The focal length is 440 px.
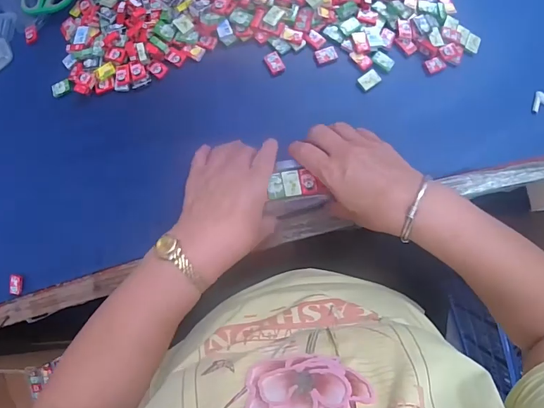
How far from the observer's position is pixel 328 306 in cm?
34.5

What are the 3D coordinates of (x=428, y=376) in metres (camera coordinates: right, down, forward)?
(0.097, 0.101, 0.236)

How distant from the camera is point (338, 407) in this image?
22.1 centimetres

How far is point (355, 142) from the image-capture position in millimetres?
401

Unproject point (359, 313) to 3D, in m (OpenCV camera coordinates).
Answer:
(0.071, 0.087, 0.339)

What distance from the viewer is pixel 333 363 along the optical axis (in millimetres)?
248

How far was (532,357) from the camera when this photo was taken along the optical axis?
1.107 feet

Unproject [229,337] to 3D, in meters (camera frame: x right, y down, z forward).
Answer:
(-0.035, 0.108, 0.341)

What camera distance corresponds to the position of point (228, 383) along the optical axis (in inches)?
9.84

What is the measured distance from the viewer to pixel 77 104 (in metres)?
0.513

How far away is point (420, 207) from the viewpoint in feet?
1.145

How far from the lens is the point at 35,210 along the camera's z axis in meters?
0.511
